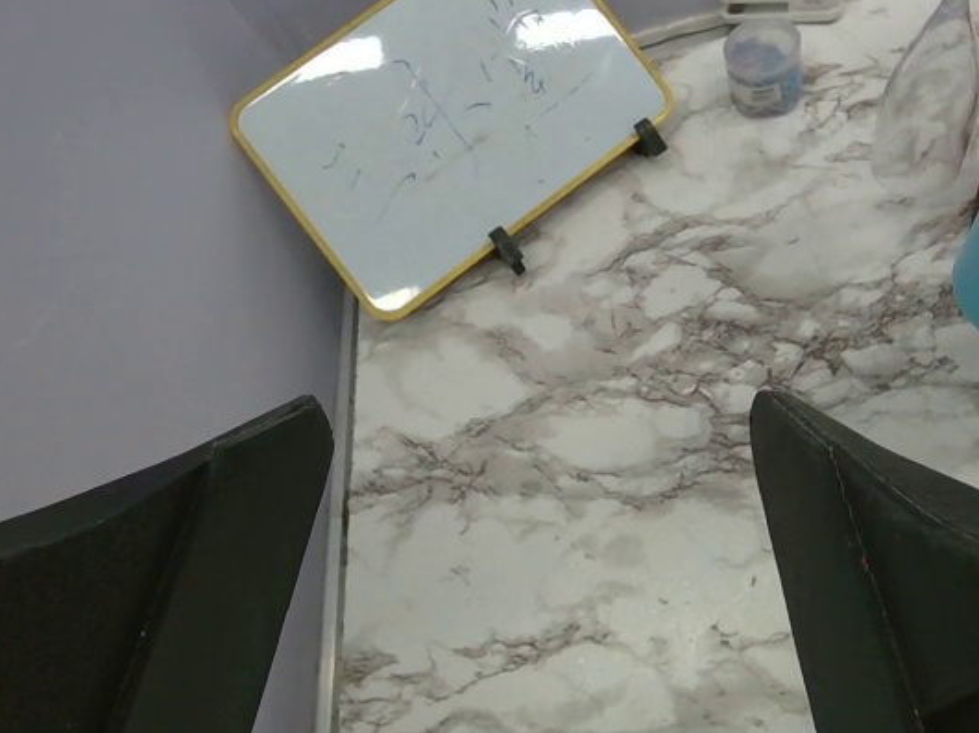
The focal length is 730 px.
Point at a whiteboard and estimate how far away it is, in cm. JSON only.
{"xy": [490, 85], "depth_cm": 57.6}
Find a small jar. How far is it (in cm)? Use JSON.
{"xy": [761, 50], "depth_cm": 56.5}
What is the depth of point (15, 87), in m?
0.382
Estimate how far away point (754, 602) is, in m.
0.425
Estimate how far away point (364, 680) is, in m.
0.464
